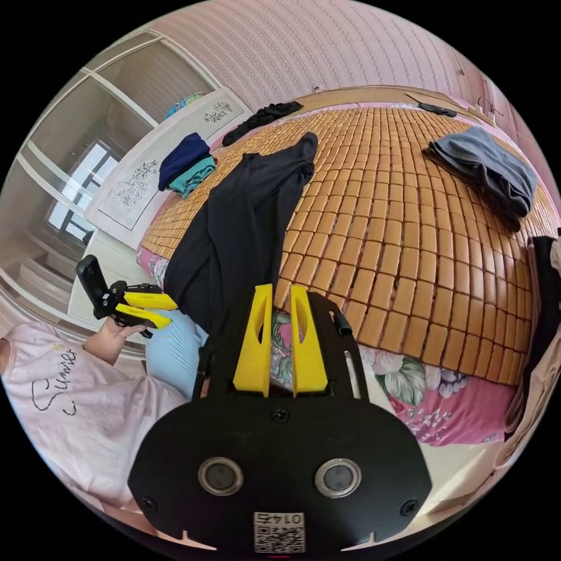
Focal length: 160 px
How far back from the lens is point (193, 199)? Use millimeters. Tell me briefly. From the viewpoint of this photo, point (193, 199) is 640 millimeters away.
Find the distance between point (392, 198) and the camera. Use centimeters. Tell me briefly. The z-distance from the camera to point (392, 198) is 20.9 centimeters.
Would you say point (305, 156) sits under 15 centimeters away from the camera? no
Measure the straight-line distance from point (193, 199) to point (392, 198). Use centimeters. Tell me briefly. The vector from point (193, 199) to point (392, 198) has a length of 77.9 centimeters.
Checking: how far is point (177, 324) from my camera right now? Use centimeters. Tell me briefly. From the lens, point (177, 324) is about 49.0 centimeters away.
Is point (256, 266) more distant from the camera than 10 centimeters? yes
